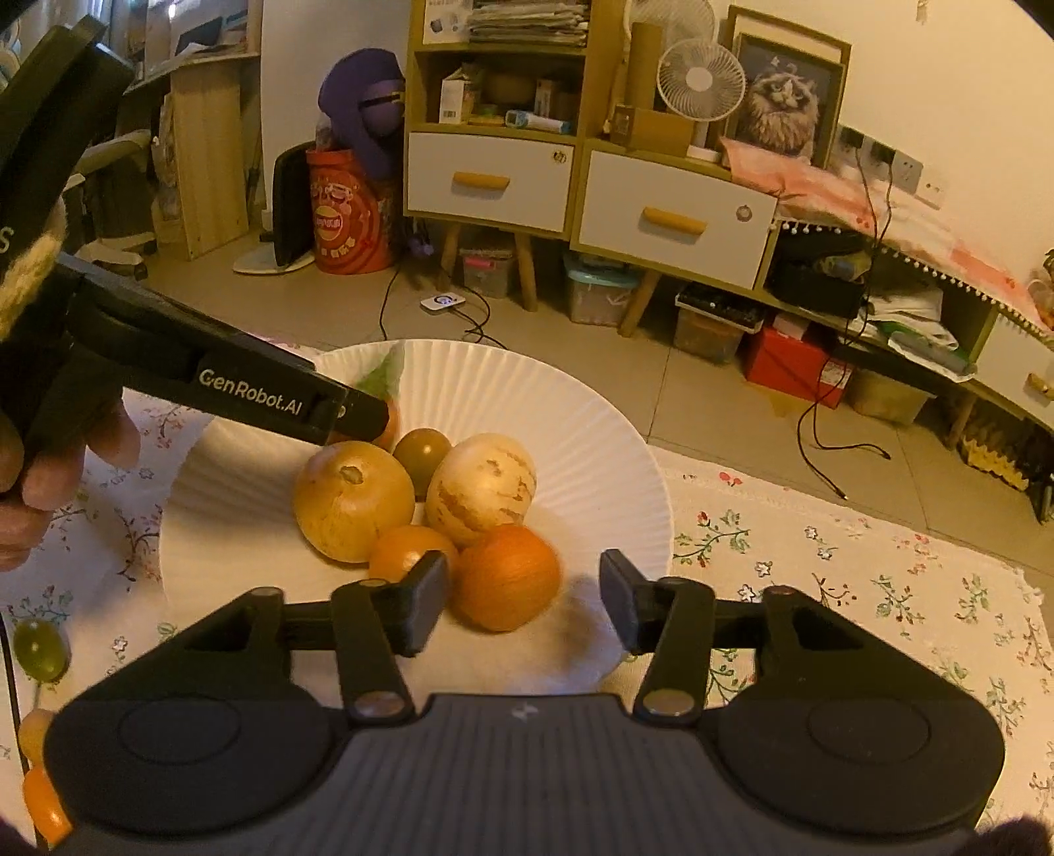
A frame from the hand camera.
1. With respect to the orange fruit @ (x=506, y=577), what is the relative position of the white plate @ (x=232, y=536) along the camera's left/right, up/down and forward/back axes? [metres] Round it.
left: 0.12 meters; up: 0.01 meters; forward: 0.02 meters
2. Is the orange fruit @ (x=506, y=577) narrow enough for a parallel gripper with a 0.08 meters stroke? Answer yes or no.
yes
